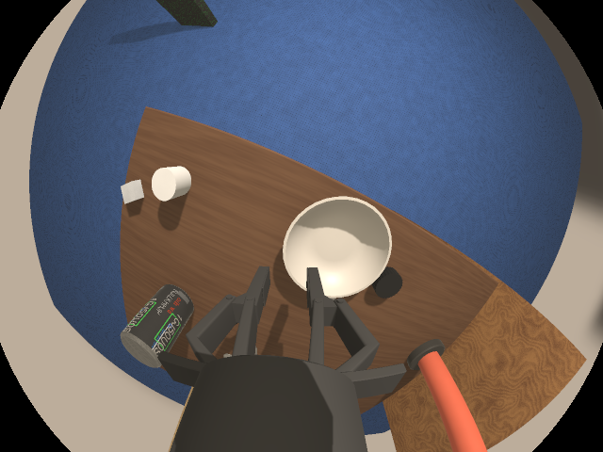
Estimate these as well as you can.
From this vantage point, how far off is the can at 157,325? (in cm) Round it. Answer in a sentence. The camera is separated from the can at 157,325 by 18 centimeters.
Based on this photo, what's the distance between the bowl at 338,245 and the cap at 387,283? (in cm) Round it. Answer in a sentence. Going straight from the bowl at 338,245 to the cap at 387,283 covers 9 centimeters.
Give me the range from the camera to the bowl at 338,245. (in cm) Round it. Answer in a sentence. The camera sees the bowl at 338,245 at a depth of 24 centimeters.
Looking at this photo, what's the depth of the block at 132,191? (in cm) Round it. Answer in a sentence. The estimated depth of the block at 132,191 from the camera is 20 centimeters.
